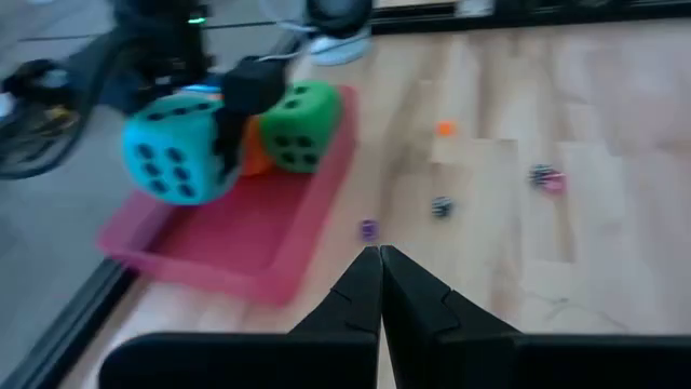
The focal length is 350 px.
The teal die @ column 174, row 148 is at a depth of 29.8cm.
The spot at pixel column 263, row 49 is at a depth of 268.2cm.
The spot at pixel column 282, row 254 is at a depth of 27.0cm.
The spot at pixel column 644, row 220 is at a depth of 29.7cm.
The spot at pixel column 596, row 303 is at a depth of 26.1cm.
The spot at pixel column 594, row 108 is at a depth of 39.9cm.
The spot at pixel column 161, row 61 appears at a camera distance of 26.7cm.
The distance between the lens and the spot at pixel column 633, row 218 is 30.0cm.
